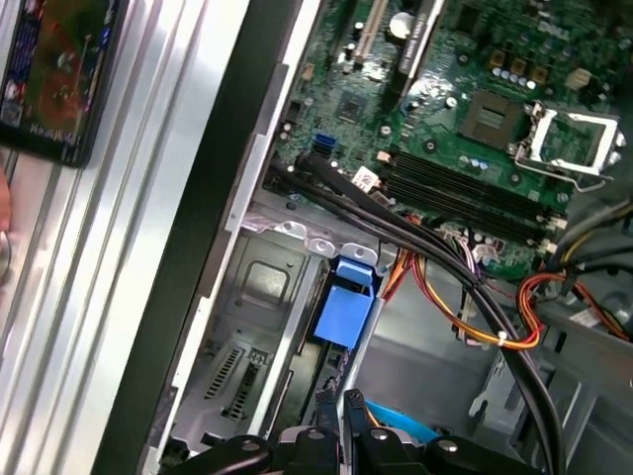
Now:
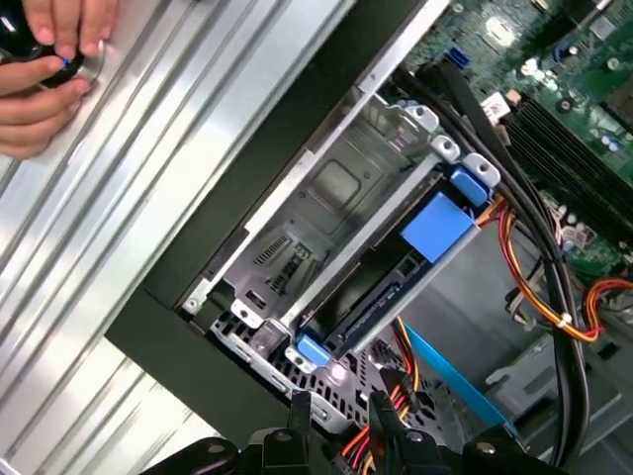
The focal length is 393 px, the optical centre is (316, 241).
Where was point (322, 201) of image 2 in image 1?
[260, 301]
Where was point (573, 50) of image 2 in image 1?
[415, 104]
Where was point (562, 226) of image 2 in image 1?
[471, 247]
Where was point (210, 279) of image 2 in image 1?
[156, 445]
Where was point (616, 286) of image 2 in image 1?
[541, 280]
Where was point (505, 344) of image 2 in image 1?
[477, 367]
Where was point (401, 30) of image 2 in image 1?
[240, 172]
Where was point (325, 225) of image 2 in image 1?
[271, 323]
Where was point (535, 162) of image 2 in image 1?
[427, 201]
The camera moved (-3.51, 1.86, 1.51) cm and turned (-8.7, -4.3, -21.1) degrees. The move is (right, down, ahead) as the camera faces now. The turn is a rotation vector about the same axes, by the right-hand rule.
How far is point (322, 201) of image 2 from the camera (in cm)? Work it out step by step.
Same point in image 1: (260, 301)
Lens distortion: small
Corrected for the turn = (260, 301) rotated by (8.7, 4.3, 21.1) degrees = (283, 224)
Shift in x = 283 − 322 = -39 px
Pixels from centre = 283 − 316 = -33 px
Depth = (focal length × move right − pixels from centre × move ahead) / shift = (393 × (-3.51) − (-33) × 1.51) / (-39) = (-1379.43 − (-49.83)) / (-39) = -1329.6 / (-39) = 34.1 cm
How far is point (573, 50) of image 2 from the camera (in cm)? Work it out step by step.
Same point in image 1: (415, 104)
Lens distortion: small
Corrected for the turn = (415, 104) rotated by (8.7, 4.3, 21.1) degrees = (512, 85)
Shift in x = 512 − 573 = -61 px
Pixels from centre = 512 − 316 = 196 px
Depth = (focal length × move right − pixels from centre × move ahead) / shift = (393 × (-3.51) − 196 × 1.51) / (-61) = (-1379.43 − 295.96) / (-61) = -1675.39 / (-61) = 27.5 cm
